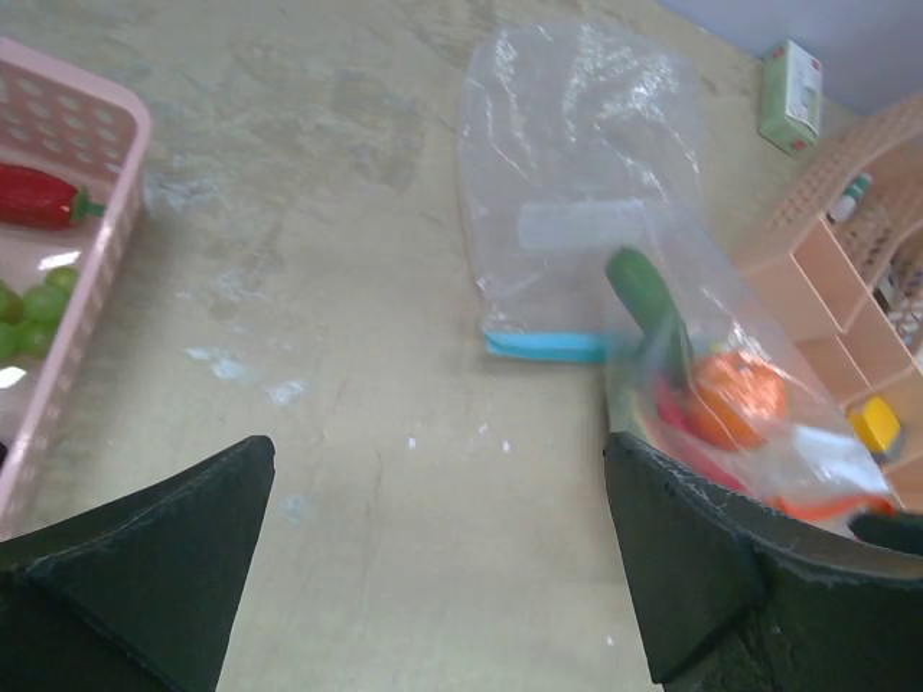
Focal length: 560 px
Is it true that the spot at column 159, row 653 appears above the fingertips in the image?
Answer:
No
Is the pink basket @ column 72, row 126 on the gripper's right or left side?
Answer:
Left
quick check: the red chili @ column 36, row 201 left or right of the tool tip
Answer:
Left
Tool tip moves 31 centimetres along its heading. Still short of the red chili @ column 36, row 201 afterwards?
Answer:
No
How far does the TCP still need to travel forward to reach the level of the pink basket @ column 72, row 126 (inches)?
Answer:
7.3 inches
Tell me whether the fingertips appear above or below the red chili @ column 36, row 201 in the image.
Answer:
Below
